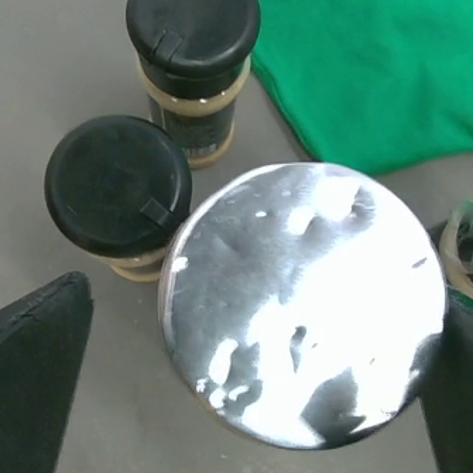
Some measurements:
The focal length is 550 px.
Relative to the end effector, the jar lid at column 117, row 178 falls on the left.
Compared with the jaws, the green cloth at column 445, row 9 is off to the right.
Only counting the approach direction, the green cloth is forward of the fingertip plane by 16.6cm.
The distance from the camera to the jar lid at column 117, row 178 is 15.1cm.
